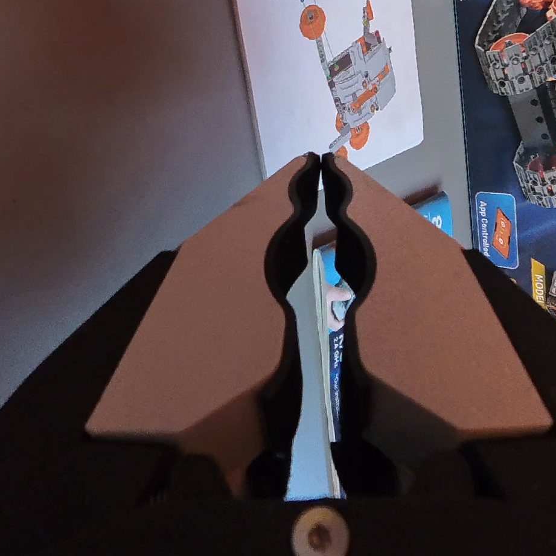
Q1. I need to know which of the surface at (366, 544) and the surface at (291, 208) is farther from the camera.
A1. The surface at (291, 208).

Q2. Between the surface at (323, 142) and the surface at (466, 506), how far is it? Measure in mm.
A2. ~159 millimeters.

Q3. I'd like to know the distance between the surface at (137, 280) and the surface at (291, 208). Measure in mm.
A3. ~36 millimeters.

Q4. What's the camera's distance to the surface at (466, 506)? Measure in mm.
A4. ~56 millimeters.

Q5. Does the gap between the lens and the surface at (146, 217) exceed 60 millimeters?
A5. Yep.

Q6. Camera distance of the surface at (137, 280)? Measure in mm.
A6. ~94 millimeters.

Q7. Check whether the distance from the camera to the surface at (323, 142) is below 100 millimeters.
A7. Nope.

Q8. Estimate depth: the surface at (22, 323). Measure in mm.
A8. ~125 millimeters.

